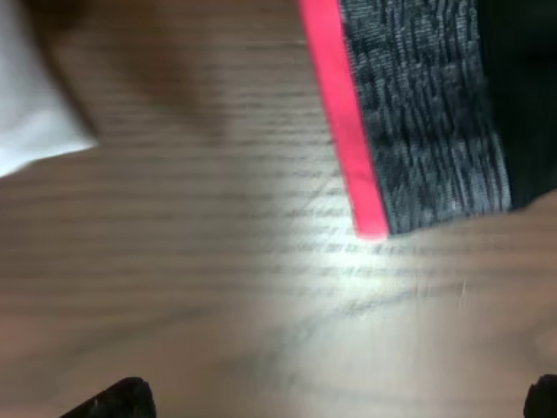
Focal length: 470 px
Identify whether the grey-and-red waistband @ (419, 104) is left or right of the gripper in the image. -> right
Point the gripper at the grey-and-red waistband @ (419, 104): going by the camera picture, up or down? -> up
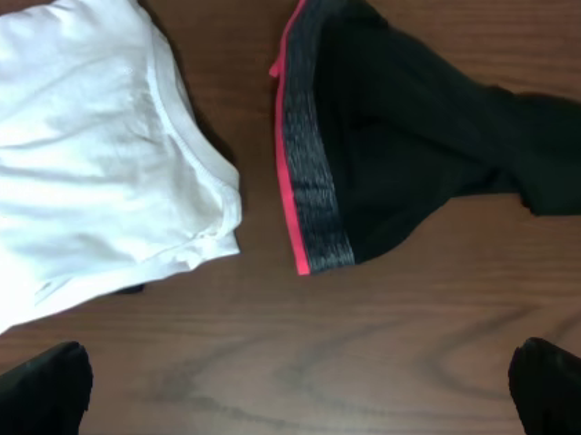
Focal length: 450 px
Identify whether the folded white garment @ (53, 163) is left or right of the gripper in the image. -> left
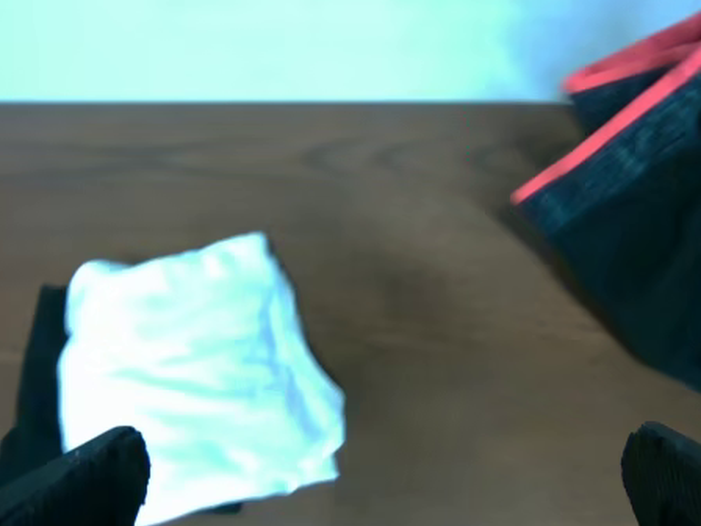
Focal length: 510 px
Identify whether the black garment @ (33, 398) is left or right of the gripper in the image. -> left
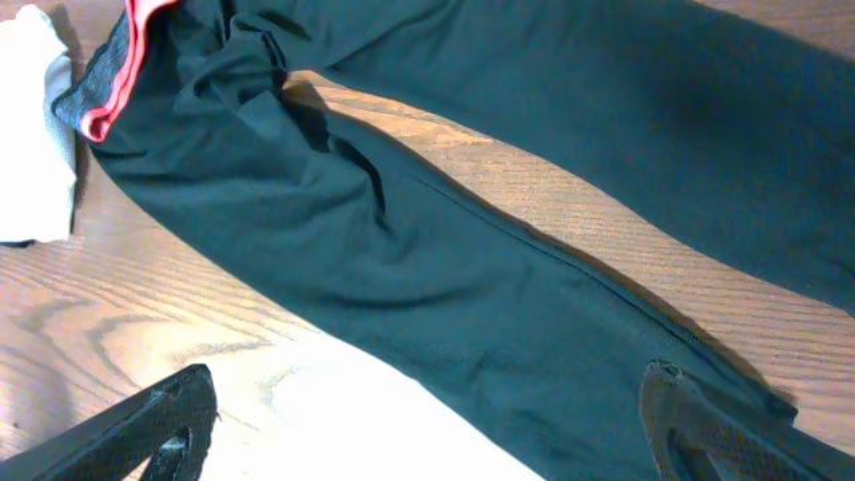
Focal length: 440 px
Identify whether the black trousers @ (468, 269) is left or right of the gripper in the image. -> right
